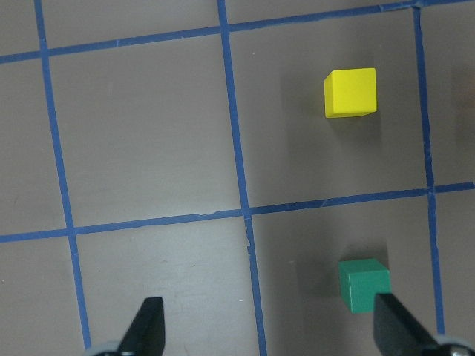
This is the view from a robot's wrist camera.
Query: How wide should I open the fingers to get around the yellow cube at [350, 93]? Roughly is fine.
Result: 0.06 m
Query: Length of the straight line joining the green cube at [364, 285] and the yellow cube at [350, 93]? Roughly is fine.
Result: 0.23 m
